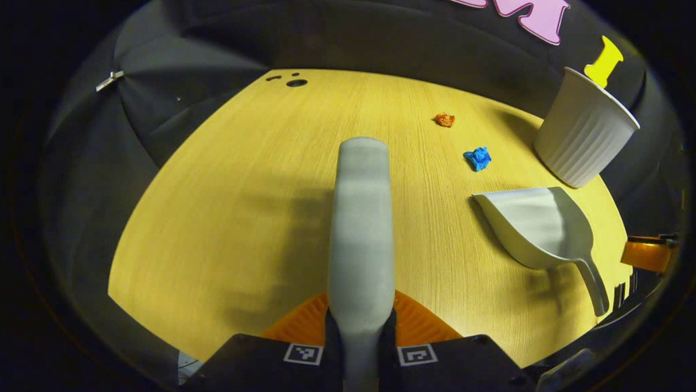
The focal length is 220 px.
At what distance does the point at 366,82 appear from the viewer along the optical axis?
1.671ft

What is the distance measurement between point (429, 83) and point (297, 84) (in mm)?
387

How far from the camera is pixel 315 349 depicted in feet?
0.22

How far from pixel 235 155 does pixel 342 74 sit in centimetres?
44.4

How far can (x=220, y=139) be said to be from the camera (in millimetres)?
340

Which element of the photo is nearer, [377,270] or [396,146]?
[377,270]

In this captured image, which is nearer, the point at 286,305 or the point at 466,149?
the point at 286,305

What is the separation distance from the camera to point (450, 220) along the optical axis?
24.5 centimetres

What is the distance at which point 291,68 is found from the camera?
0.58m

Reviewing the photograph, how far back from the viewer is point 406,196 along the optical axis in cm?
26.7

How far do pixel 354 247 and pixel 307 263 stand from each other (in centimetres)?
11.2

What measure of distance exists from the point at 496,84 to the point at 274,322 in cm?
76.1

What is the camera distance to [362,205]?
0.424 ft

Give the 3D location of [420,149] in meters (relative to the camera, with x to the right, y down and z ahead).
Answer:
(0.118, -0.085, 0.329)

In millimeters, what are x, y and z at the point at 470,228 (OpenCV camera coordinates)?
(154, 47, 237)

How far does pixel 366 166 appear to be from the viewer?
0.469ft

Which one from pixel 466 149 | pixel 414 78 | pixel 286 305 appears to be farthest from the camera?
pixel 414 78

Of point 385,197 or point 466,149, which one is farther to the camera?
point 466,149

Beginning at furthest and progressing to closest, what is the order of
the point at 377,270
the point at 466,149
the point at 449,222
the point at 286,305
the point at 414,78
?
the point at 414,78, the point at 466,149, the point at 449,222, the point at 286,305, the point at 377,270

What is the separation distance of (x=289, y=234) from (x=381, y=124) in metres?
0.27

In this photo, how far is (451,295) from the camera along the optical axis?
0.19 metres

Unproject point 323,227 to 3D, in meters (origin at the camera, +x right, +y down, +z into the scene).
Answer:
(-0.028, 0.040, 0.236)

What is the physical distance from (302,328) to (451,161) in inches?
12.79
